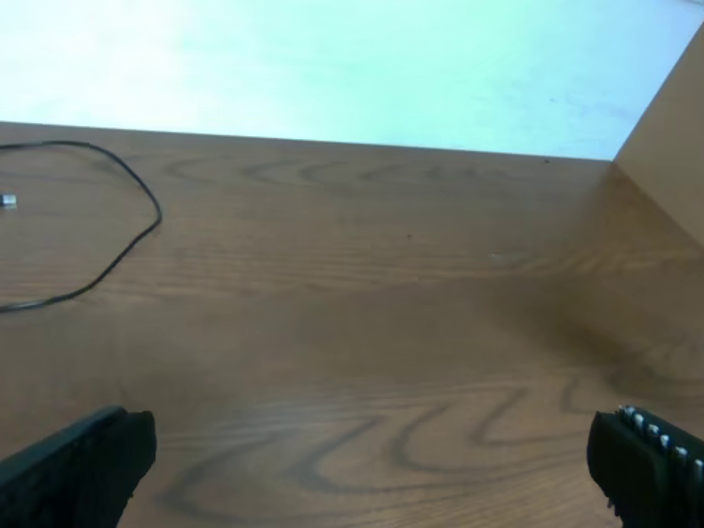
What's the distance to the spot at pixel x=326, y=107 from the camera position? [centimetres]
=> 81.9 centimetres
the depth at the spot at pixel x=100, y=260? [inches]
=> 22.1 inches
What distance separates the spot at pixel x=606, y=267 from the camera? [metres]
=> 0.795 metres
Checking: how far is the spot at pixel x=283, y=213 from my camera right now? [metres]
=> 0.697 metres
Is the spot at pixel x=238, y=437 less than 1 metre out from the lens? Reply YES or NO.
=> YES
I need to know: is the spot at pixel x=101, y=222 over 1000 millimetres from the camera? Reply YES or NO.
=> NO
